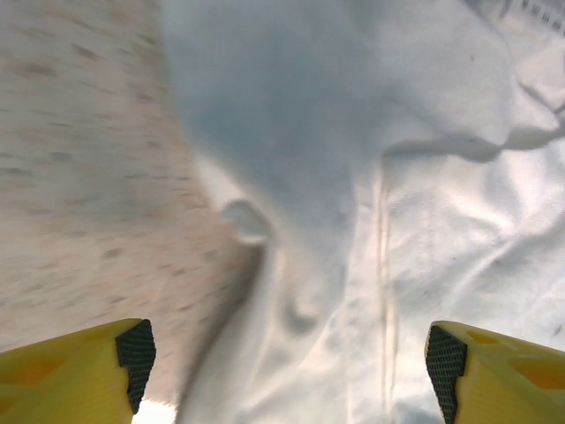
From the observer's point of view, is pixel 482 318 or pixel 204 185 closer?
pixel 204 185

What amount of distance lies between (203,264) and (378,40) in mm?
105

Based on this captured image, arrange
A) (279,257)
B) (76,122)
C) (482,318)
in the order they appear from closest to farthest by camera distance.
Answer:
(76,122) < (279,257) < (482,318)

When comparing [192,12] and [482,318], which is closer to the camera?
[192,12]

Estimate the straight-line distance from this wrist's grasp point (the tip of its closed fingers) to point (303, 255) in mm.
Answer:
46

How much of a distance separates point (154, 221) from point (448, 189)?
11.9 centimetres

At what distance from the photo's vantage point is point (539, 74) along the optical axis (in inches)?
5.73

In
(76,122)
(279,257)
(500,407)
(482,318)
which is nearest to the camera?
(500,407)

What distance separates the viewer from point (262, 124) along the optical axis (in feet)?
0.401

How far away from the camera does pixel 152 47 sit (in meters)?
0.110

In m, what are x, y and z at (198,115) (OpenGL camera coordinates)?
(-0.029, 0.033, -0.117)

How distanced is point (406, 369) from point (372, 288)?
0.046m

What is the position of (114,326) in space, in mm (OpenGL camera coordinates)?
(-41, -28, -84)

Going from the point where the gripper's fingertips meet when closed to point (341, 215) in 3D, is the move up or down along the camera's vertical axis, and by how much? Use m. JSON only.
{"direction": "up", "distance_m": 0.033}

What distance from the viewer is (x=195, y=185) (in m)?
0.120

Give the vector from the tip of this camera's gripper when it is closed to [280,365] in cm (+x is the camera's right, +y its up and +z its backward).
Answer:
(-0.2, -2.9, -4.8)

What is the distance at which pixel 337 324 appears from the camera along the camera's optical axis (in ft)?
0.473

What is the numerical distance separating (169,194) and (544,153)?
0.162 metres

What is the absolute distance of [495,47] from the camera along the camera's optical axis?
0.454 ft

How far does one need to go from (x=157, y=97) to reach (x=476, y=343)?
0.372ft

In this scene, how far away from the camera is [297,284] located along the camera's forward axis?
13.7 cm

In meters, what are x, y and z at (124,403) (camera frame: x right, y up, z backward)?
(-0.037, -0.045, -0.080)

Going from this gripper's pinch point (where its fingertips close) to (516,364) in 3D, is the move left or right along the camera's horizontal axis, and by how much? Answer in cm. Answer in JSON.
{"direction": "right", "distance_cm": 4.5}

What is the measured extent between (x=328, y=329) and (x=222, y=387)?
0.049 m

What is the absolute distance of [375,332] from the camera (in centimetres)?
14.9

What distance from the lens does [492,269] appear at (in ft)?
0.520
